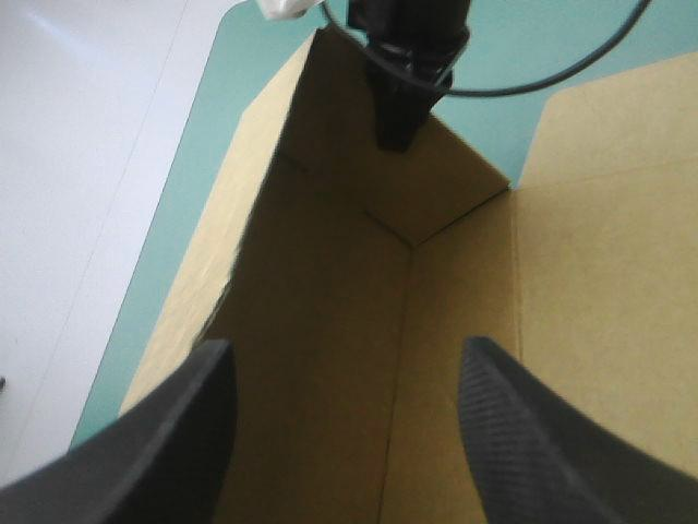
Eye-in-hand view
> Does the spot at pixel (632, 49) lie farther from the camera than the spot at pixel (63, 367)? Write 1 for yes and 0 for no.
0
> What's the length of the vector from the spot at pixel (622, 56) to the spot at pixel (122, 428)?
0.447 m
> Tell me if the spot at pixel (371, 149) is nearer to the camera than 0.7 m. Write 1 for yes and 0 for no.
1
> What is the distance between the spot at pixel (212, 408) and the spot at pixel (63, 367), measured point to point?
1.952 m
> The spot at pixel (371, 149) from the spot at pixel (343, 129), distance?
0.025 m
